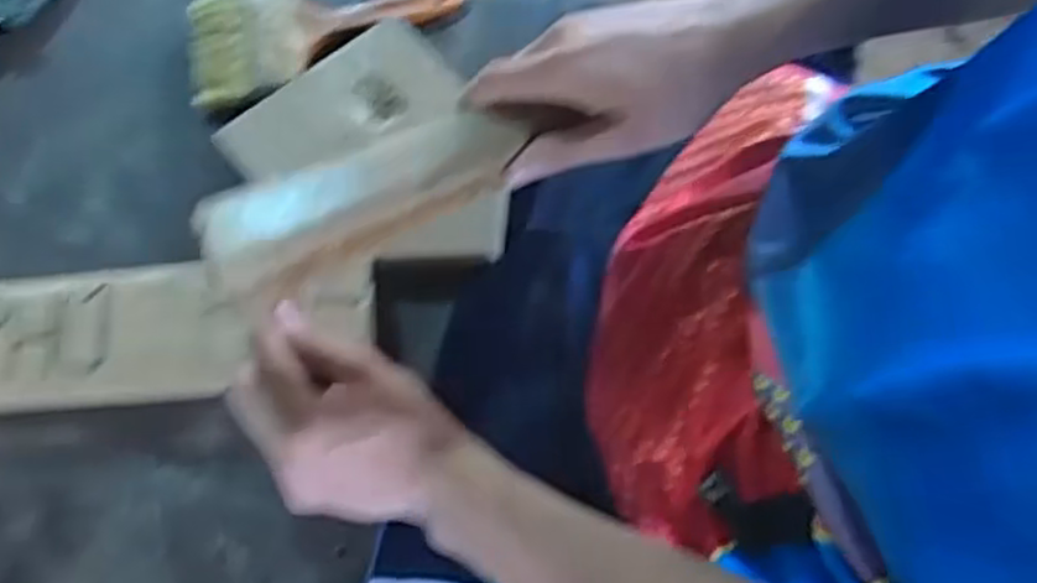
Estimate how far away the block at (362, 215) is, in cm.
44.9
